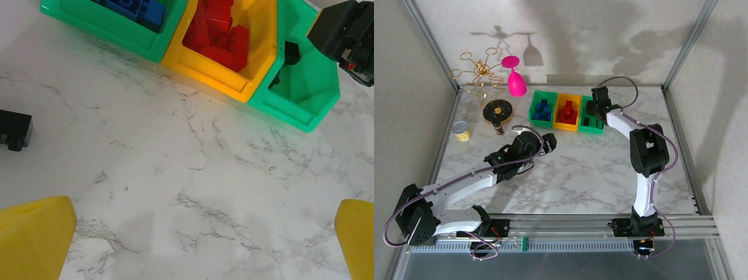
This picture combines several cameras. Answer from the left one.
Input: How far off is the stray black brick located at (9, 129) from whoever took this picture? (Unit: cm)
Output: The depth is 19.4 centimetres.
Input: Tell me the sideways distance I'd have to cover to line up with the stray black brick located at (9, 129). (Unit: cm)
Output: I'd say 14.8 centimetres left.
